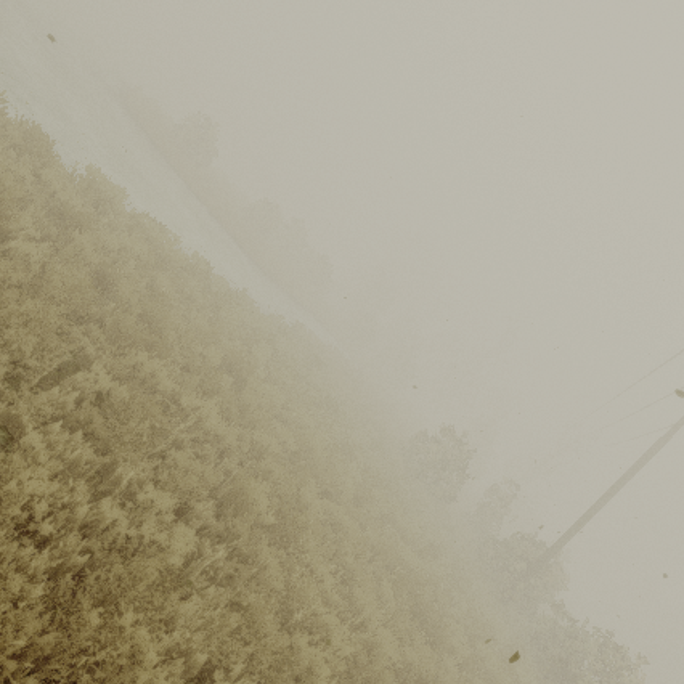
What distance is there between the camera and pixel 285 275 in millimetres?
29600

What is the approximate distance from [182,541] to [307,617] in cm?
210

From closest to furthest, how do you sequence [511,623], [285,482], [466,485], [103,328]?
[103,328], [285,482], [511,623], [466,485]

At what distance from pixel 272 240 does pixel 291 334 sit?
75.9 ft

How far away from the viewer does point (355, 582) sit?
26.3ft

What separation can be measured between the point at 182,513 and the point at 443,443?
1685 centimetres

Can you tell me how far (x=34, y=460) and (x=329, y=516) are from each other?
5859 mm

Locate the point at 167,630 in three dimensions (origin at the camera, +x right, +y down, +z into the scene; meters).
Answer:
(-1.51, 2.47, 4.34)

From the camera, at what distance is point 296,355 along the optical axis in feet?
56.8

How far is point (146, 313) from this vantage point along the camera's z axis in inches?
311

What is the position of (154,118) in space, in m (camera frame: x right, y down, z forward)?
(-9.61, -11.43, 25.92)

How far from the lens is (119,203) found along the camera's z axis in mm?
10766

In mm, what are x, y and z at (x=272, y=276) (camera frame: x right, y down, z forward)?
(-3989, -3651, 28699)

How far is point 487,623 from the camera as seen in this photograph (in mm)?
12577

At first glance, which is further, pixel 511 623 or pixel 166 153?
pixel 166 153

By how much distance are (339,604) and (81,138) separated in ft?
46.1

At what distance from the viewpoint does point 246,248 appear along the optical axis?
26988 millimetres

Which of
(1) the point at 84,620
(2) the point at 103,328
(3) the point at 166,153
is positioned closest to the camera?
(1) the point at 84,620

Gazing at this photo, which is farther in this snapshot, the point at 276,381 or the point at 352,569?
the point at 276,381

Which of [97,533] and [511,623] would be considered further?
[511,623]
